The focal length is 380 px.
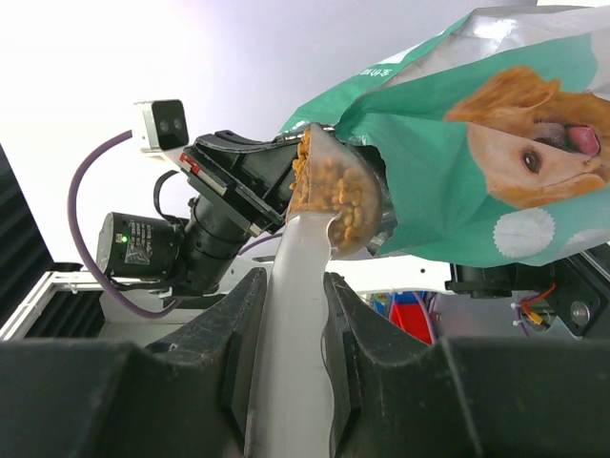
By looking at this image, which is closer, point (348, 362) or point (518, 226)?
point (348, 362)

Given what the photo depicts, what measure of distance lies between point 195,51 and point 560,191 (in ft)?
1.907

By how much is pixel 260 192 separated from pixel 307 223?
0.170 metres

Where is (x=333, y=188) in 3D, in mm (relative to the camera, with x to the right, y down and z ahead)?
(14, -18, 172)

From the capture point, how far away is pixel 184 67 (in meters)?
0.625

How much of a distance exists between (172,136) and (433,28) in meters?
0.509

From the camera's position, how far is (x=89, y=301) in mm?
2668

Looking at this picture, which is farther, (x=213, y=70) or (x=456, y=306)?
(x=456, y=306)

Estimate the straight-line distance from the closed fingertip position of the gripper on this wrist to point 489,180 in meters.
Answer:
0.134

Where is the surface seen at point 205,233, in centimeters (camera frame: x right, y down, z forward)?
(-8.9, 0.5, 34.3)

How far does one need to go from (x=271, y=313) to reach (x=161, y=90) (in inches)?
24.85

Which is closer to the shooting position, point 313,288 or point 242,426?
point 242,426

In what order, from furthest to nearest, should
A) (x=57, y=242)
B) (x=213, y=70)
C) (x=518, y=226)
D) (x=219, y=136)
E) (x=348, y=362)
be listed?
(x=57, y=242) → (x=213, y=70) → (x=219, y=136) → (x=518, y=226) → (x=348, y=362)

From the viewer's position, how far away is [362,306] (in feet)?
0.330

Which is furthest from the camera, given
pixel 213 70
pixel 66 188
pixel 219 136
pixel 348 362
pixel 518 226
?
pixel 66 188

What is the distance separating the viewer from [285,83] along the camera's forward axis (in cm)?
65.2

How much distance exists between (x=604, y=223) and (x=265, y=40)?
0.557 m

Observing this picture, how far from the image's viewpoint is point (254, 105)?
0.669 meters

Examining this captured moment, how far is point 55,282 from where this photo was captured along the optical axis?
2.599ft

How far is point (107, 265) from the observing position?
1.025 feet

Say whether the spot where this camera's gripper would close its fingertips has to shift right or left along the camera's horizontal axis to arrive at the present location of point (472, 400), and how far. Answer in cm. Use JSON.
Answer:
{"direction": "right", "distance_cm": 1.7}

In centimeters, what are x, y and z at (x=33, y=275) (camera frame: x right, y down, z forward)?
(-157.9, 27.9, 217.7)

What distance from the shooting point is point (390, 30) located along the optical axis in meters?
0.616

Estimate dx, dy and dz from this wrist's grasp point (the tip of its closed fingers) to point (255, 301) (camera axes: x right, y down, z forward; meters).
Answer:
(-0.011, 0.002, -0.042)

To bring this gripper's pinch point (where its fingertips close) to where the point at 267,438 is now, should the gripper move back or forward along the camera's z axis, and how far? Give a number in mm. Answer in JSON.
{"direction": "back", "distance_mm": 56}

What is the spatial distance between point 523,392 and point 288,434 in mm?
78

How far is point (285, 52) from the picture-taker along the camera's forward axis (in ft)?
2.045
